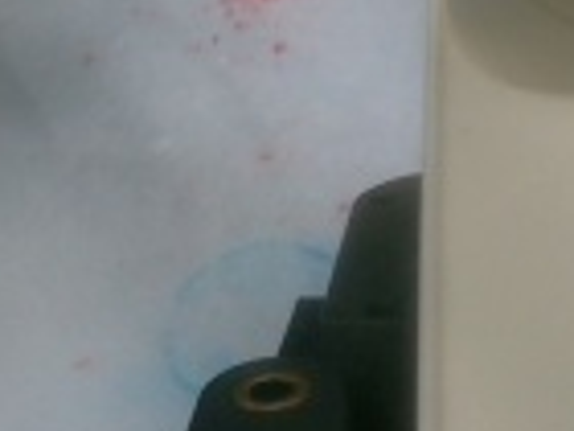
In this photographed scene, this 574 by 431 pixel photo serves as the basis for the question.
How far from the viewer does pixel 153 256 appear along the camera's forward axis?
0.745 feet

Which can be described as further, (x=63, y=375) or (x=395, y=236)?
(x=63, y=375)

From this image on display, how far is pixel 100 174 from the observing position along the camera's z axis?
0.250m

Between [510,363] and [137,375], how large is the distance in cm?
14.2

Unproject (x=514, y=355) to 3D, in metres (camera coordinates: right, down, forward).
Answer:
(0.020, 0.012, 0.074)

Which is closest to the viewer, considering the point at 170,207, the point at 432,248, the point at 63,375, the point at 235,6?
the point at 432,248

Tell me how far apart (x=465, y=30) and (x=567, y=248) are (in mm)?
29

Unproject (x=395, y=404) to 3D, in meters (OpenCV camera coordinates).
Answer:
(0.010, 0.017, 0.079)

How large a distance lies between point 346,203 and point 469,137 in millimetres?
138

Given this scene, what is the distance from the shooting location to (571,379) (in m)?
0.072

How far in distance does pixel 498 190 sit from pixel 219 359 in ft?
0.422

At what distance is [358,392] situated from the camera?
0.080 metres

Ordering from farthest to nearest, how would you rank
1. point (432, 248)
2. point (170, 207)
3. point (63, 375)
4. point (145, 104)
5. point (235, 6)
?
point (235, 6) → point (145, 104) → point (170, 207) → point (63, 375) → point (432, 248)

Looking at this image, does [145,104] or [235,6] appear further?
[235,6]

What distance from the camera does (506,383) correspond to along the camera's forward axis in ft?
0.239

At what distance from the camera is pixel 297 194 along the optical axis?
23.1 cm

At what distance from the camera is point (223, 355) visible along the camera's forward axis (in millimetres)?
204

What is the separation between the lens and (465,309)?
0.078m

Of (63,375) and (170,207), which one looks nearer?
(63,375)

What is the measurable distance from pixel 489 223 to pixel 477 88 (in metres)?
0.017

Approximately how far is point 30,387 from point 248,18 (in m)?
0.132

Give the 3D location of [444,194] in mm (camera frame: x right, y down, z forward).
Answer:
(15, -2, 85)

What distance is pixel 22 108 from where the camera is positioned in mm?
275
